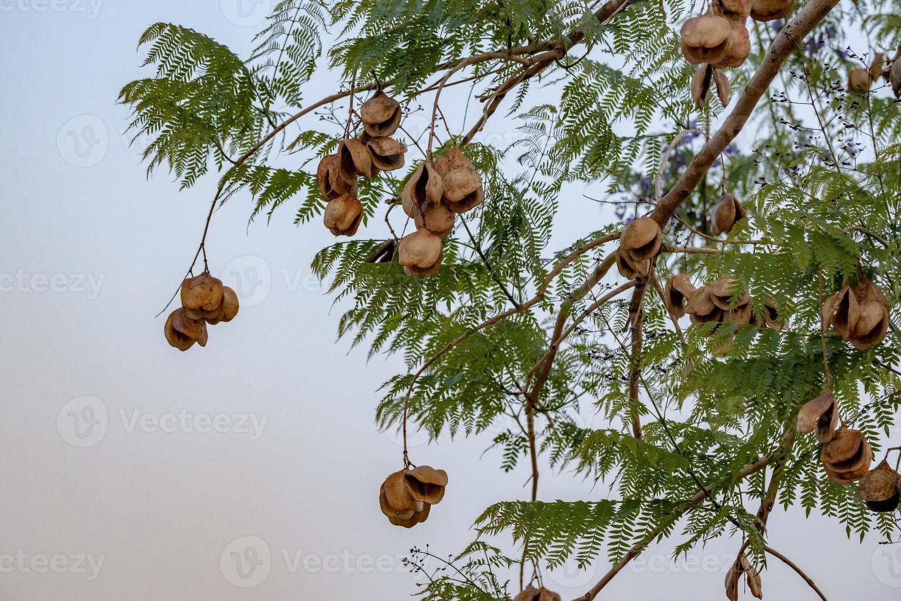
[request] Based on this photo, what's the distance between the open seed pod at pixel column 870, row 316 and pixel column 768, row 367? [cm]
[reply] 16 centimetres
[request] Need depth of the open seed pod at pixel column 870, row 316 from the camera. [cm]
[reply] 116 centimetres
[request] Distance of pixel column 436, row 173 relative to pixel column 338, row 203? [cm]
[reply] 15 centimetres
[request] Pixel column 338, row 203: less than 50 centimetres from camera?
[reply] no
